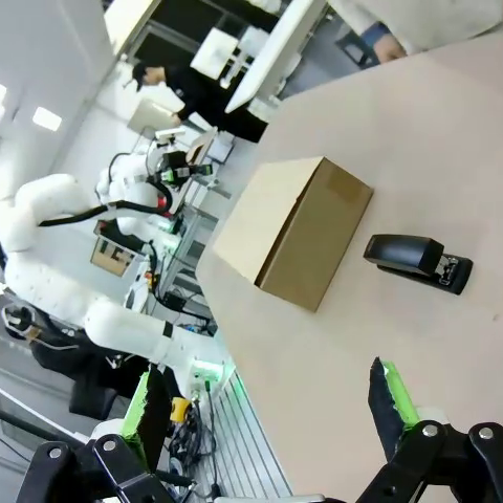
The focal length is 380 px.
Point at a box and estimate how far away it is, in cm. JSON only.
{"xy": [289, 227], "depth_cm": 46.2}
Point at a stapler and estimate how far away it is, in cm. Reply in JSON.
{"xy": [413, 257], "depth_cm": 30.4}
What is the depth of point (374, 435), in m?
0.319
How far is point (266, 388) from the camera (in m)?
0.526
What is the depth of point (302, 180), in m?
0.468
